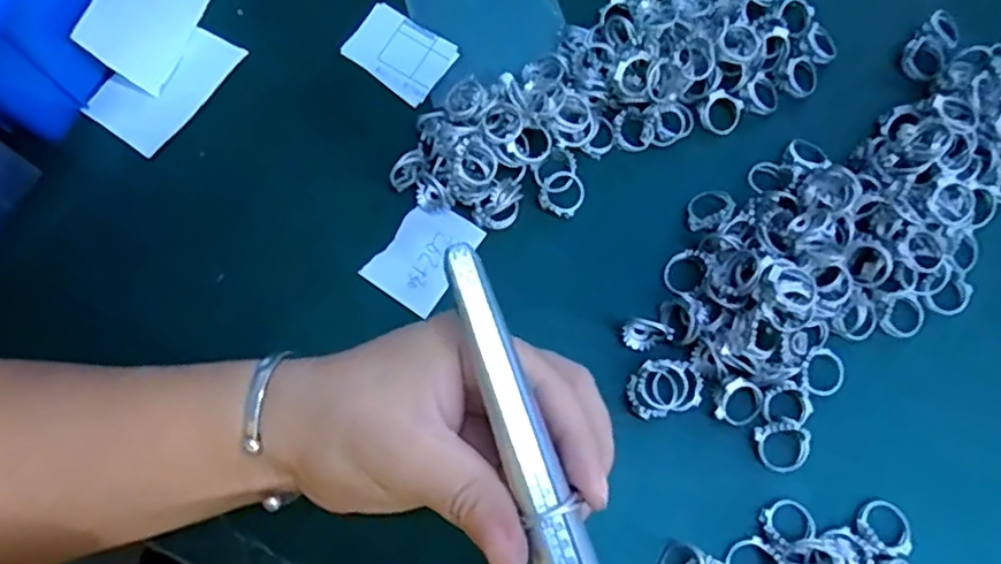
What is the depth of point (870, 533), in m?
0.297
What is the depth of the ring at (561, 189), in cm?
34.1
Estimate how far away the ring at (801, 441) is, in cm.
30.8
